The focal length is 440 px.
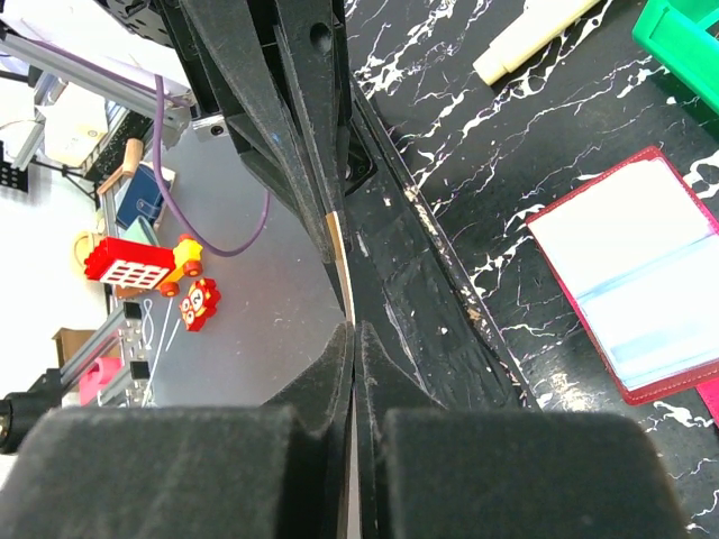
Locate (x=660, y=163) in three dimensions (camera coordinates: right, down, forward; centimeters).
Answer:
(21.0, -7.7, 30.4)

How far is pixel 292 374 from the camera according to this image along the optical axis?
0.50 m

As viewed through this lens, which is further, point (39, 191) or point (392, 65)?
point (39, 191)

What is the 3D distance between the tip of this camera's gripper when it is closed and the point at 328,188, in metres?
0.06

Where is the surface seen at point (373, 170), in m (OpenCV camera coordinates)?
(0.015, -0.113, 0.478)

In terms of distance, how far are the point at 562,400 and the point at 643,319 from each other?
0.268 feet

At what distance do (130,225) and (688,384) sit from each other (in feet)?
2.54

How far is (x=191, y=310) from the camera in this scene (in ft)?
2.01

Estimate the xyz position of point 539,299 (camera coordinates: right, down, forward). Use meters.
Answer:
(0.143, 0.020, 0.349)

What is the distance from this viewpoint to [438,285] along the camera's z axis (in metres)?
0.41

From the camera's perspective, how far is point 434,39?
45.7 cm

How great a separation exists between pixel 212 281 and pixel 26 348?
2.07m

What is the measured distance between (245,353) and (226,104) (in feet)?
1.38

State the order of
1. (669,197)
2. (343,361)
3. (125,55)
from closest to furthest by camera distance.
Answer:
1. (343,361)
2. (669,197)
3. (125,55)

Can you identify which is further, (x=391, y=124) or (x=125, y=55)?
(x=391, y=124)

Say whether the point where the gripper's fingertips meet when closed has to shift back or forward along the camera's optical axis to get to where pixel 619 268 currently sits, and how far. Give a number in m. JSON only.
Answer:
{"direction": "forward", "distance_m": 0.159}

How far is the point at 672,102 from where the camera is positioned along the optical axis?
12.42 inches

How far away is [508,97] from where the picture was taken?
39.5 centimetres

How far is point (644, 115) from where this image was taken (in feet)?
1.07

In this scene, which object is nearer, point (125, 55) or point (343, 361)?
point (343, 361)

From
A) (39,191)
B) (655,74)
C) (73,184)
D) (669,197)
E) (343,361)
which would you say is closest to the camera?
(343,361)

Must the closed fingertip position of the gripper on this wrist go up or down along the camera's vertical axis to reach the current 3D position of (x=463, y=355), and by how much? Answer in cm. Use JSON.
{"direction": "down", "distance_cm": 5.1}

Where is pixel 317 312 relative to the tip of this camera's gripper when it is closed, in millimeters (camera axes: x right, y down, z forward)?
(-46, 23, 343)

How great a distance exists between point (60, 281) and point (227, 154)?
2249mm

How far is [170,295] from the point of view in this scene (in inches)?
26.31

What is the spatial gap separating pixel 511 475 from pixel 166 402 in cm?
70.7

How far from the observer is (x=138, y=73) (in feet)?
2.15
